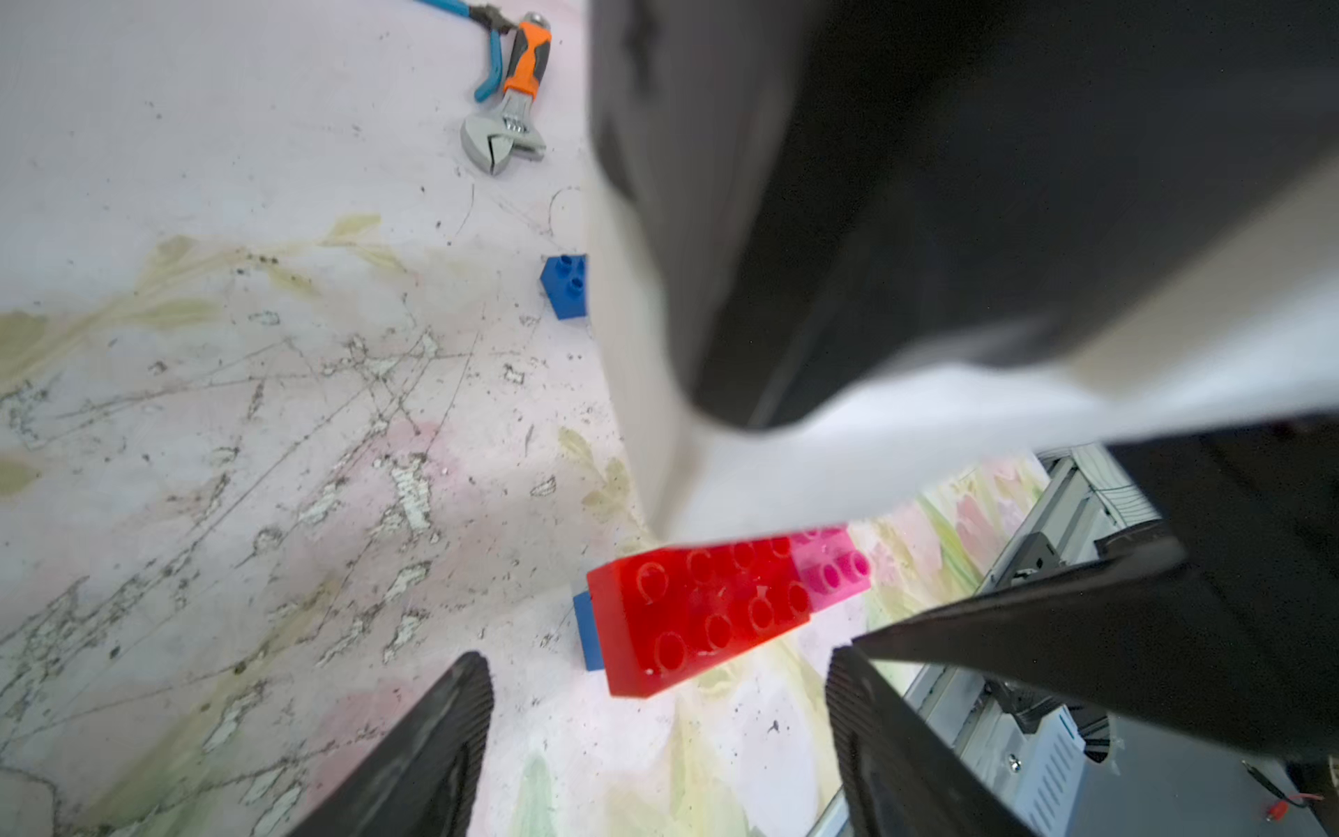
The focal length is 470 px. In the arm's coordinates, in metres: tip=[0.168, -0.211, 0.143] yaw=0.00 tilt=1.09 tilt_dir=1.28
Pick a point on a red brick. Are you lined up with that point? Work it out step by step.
Red brick: pixel (696, 615)
Spot straight below the gripper: (504, 693)
Error right in the picture ≈ 0.023 m
Error up in the picture ≈ 0.015 m
Picture right, in the arm's axes = (cos(yaw), sin(yaw)) = (cos(0.00), sin(0.00)) = (1.000, 0.000)
Picture up, in the arm's axes = (-sin(yaw), cos(yaw)) = (0.000, 1.000)
Move = error right · picture right + error up · picture up = 0.023 · (1.000, 0.000) + 0.015 · (0.000, 1.000) = (0.023, 0.015) m
New position = tip + move = (0.168, -0.211) + (0.023, 0.015) = (0.191, -0.196) m
Length of the move = √(0.023² + 0.015²) = 0.027 m
Lined up (within 0.02 m)? 0.027 ≥ 0.02, so no
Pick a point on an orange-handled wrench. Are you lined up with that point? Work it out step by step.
Orange-handled wrench: pixel (512, 123)
Spot straight below the gripper: (504, 693)
Error right in the picture ≈ -0.055 m
Error up in the picture ≈ 0.328 m
Picture right, in the arm's axes = (cos(yaw), sin(yaw)) = (cos(0.00), sin(0.00)) = (1.000, 0.000)
Picture up, in the arm's axes = (-sin(yaw), cos(yaw)) = (0.000, 1.000)
Move = error right · picture right + error up · picture up = -0.055 · (1.000, 0.000) + 0.328 · (0.000, 1.000) = (-0.055, 0.328) m
New position = tip + move = (0.168, -0.211) + (-0.055, 0.328) = (0.113, 0.117) m
Length of the move = √((-0.055)² + 0.328²) = 0.333 m
Lined up (within 0.02 m)? 0.333 ≥ 0.02, so no
